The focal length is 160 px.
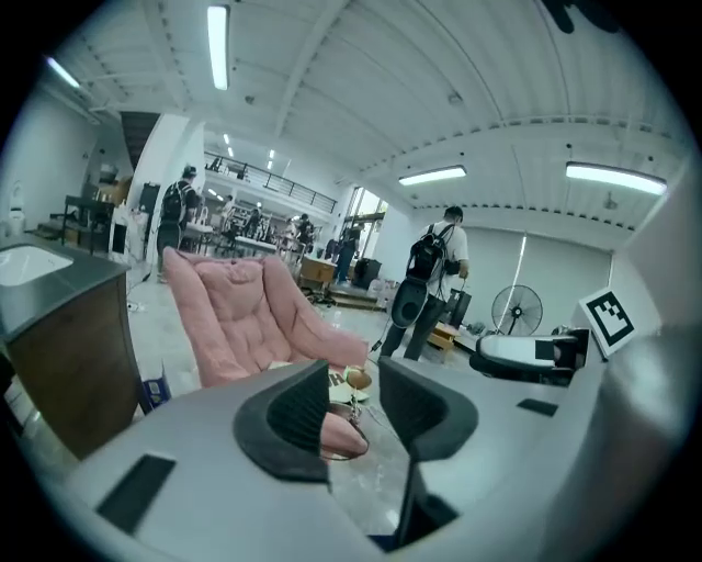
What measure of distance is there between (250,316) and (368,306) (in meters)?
3.17

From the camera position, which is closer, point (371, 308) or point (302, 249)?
point (371, 308)

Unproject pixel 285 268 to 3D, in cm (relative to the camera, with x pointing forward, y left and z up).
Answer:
(86.0, 35.3, 6.3)

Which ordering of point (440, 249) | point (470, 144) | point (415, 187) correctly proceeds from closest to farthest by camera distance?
point (440, 249) → point (470, 144) → point (415, 187)

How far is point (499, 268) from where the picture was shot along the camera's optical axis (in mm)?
2560

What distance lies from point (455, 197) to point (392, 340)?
10.386 ft

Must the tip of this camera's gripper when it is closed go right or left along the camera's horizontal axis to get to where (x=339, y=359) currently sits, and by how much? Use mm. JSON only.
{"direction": "left", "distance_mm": 63}

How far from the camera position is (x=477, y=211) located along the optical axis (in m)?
2.84

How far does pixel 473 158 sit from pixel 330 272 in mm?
2989

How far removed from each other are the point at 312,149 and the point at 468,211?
136.20 inches

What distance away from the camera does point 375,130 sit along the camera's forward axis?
1864 mm

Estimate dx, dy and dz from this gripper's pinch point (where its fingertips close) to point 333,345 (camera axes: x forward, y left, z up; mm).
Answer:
(655, 90, -261)

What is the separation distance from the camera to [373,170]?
9.427ft

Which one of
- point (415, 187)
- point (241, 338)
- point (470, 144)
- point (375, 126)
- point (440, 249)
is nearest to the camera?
point (241, 338)

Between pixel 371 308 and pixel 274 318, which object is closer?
pixel 274 318

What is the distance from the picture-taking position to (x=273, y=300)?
2.501 ft

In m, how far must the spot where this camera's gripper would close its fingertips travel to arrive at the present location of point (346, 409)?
0.47

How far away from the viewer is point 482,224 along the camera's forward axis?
2776mm

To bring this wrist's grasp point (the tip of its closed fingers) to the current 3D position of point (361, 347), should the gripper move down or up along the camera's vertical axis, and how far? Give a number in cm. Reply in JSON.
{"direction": "down", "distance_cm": 28.5}

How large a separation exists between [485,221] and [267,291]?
3916 millimetres

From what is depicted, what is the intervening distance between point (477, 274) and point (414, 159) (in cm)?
248.5

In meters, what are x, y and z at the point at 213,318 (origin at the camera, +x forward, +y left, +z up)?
(0.362, 0.367, -0.104)

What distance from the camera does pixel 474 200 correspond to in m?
2.66

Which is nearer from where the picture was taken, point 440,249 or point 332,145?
point 440,249

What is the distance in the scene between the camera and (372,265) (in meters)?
4.46

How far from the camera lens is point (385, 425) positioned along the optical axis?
89.0 cm

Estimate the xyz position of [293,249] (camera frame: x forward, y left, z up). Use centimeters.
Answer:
(432.8, 156.7, 82.8)
